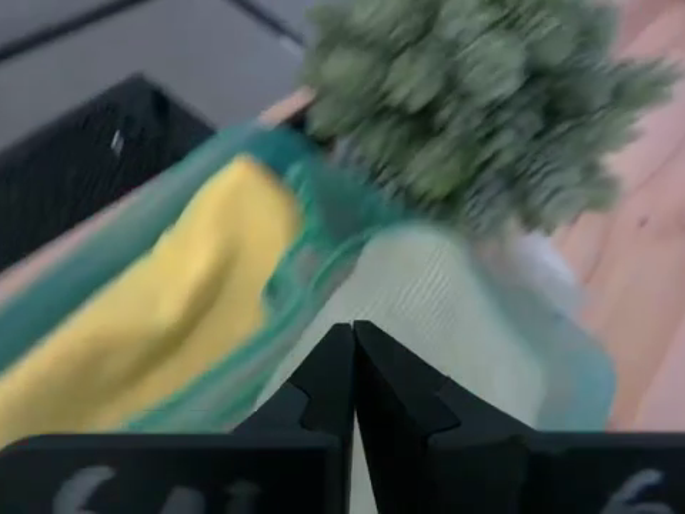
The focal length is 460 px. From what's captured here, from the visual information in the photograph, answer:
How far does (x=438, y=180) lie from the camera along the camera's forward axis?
0.179 meters

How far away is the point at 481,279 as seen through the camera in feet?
0.537

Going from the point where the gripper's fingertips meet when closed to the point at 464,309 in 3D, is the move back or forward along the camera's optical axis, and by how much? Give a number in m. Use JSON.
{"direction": "forward", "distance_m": 0.047}

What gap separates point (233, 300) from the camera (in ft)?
0.595

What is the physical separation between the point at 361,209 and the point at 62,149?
1.764ft

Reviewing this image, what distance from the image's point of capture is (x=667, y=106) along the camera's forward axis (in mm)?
386

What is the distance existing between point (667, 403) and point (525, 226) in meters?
0.146

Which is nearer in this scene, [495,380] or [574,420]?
[495,380]

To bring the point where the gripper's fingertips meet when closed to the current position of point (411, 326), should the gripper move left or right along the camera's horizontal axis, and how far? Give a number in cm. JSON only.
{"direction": "right", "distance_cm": 2.1}

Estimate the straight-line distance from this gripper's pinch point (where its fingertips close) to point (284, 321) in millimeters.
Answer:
57

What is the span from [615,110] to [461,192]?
6.1cm

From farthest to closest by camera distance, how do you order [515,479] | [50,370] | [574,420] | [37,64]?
1. [37,64]
2. [574,420]
3. [50,370]
4. [515,479]

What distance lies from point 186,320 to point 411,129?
0.373 ft

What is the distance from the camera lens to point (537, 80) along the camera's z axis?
17.3cm

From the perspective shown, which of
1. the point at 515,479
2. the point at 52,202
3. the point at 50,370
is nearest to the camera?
the point at 515,479

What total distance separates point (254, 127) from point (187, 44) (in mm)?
1621

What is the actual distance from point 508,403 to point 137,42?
1.798 meters

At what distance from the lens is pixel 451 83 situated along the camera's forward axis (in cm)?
17.0

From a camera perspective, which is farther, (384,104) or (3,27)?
(3,27)

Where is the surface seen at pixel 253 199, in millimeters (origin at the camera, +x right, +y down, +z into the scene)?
(-38, -25, 195)

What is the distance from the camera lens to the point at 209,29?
1.640 metres

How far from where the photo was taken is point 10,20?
5.050 ft

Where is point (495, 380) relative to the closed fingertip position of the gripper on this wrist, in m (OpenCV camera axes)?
(0.048, 0.020, 0.044)

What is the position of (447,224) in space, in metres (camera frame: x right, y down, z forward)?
(0.042, -0.013, 0.189)

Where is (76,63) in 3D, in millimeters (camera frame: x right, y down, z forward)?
(-891, -648, 1479)

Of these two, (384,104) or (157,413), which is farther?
(384,104)

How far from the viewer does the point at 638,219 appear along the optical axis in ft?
1.039
